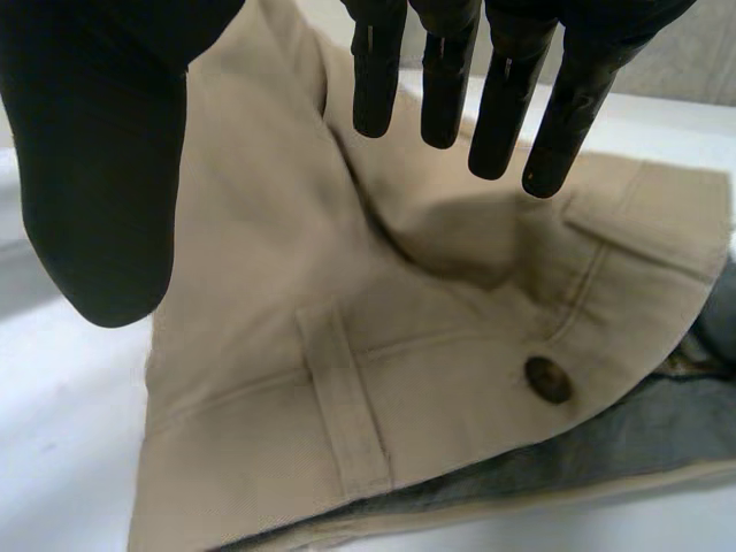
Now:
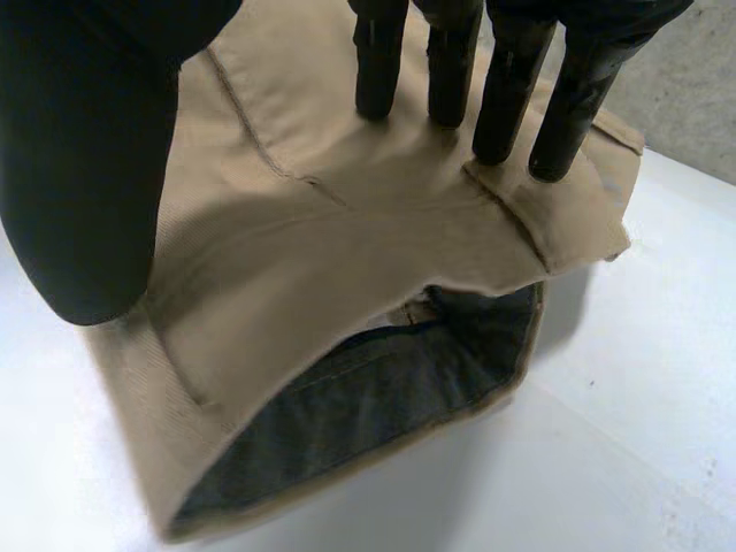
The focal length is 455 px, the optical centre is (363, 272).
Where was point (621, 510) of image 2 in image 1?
out of view
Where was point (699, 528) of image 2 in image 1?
out of view
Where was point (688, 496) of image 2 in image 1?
out of view
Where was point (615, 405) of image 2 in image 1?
out of view
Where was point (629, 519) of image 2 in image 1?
out of view
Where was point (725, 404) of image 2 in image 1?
out of view
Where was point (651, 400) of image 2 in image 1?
out of view
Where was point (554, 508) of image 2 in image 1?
out of view
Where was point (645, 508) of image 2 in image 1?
out of view
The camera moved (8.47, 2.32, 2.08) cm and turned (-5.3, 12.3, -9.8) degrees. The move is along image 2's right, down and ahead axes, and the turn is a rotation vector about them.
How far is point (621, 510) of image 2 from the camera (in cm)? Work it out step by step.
In image 1: out of view, so can't triangulate
Depth by eye ≈ 14.8 cm
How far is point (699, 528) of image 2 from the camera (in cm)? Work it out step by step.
In image 1: out of view, so can't triangulate
Depth by eye ≈ 14.8 cm
